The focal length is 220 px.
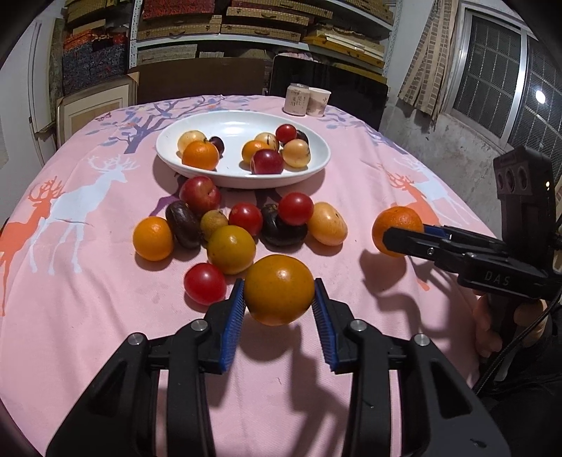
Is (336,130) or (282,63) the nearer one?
(336,130)

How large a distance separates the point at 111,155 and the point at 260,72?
1.270 meters

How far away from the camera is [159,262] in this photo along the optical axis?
164 millimetres

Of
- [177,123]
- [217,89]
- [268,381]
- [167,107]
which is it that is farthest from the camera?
[217,89]

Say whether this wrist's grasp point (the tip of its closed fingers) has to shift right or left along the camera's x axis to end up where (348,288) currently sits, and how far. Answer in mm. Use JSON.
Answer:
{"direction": "right", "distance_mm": 61}

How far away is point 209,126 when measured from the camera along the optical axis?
34.7 cm

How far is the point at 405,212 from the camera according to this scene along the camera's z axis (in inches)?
6.22

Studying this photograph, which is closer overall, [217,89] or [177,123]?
[177,123]

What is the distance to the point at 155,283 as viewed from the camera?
0.149m

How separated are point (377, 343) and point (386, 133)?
2010 millimetres

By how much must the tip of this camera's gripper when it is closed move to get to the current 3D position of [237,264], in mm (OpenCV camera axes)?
(-29, -11, 23)

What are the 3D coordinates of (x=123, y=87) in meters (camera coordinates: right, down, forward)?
(-0.943, -0.877, 0.834)

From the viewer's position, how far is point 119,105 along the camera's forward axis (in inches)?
34.91

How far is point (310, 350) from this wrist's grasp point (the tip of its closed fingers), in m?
0.052

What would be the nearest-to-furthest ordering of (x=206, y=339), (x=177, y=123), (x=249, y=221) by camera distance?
(x=206, y=339) < (x=249, y=221) < (x=177, y=123)

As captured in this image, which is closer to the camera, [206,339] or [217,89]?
[206,339]

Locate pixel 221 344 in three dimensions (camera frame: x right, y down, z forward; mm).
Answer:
(-21, 41, 70)

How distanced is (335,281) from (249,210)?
0.095 metres

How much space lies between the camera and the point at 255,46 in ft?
3.515

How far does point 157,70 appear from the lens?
2.943 ft

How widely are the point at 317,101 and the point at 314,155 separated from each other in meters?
0.346

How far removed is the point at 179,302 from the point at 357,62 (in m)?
1.886

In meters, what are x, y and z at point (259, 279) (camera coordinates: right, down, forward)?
(-0.009, 0.023, 0.103)

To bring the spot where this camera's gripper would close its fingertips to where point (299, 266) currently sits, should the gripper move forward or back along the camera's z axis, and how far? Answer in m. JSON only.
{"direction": "back", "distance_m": 0.019}

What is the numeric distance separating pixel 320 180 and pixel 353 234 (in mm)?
107

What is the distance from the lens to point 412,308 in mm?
162

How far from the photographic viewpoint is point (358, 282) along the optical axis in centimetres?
18.0
